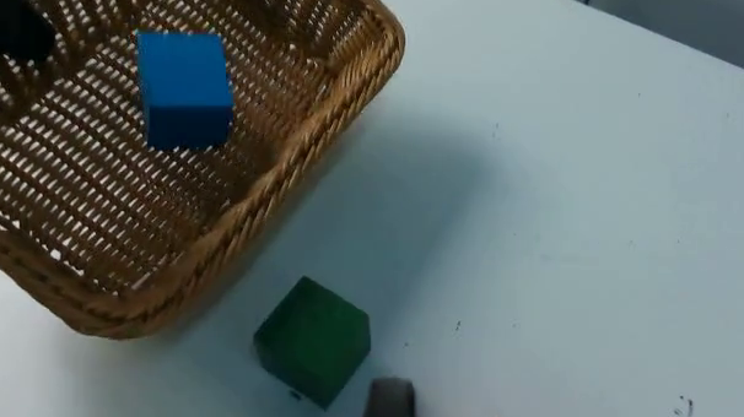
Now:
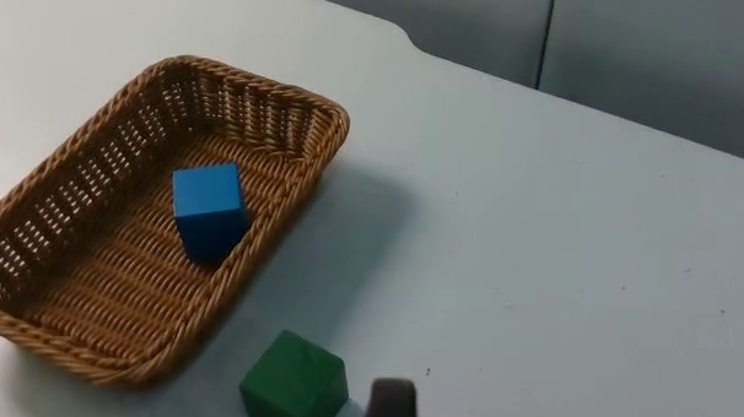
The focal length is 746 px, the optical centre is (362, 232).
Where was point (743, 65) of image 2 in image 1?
out of view
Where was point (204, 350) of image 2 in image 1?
[215, 289]
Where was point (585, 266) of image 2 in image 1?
[636, 213]
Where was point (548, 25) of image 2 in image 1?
out of view
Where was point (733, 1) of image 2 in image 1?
out of view
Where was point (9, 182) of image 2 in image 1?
hidden
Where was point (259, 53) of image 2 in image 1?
out of view
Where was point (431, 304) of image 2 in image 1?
[464, 250]
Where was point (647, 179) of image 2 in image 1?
[711, 116]
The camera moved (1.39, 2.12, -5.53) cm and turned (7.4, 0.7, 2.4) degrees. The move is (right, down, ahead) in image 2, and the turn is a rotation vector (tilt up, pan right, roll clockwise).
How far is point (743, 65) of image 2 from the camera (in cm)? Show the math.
Same point in image 1: out of view, so can't triangulate
Depth ≈ 66.6 cm
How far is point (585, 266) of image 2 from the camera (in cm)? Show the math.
Same point in image 1: (636, 213)
Lens distortion: small
Without the rotation = (636, 213) rotated by (-7.4, -0.7, -2.4) degrees = (628, 298)
Disparity in x = 628 − 585 = 43 px
Pixels from centre = 628 − 362 = 266 px
Depth = (focal length × move right − pixels from centre × move ahead) / disparity = (746 × 1.39 − 266 × (-5.53)) / 43 = (1036.94 − (-1470.98)) / 43 = 2507.92 / 43 = 58.3 cm
